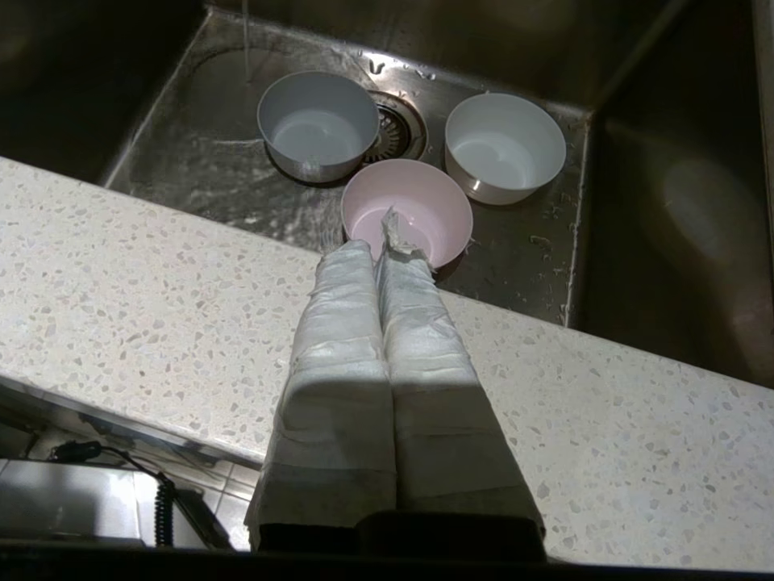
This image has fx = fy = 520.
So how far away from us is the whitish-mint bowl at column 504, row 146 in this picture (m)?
0.568 meters
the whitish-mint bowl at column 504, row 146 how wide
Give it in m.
0.122 meters
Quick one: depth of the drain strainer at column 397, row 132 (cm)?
58.1 centimeters
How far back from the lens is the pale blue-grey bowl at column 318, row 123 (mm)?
570 millimeters
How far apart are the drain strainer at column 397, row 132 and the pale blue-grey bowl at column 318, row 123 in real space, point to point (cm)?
8.8 centimeters
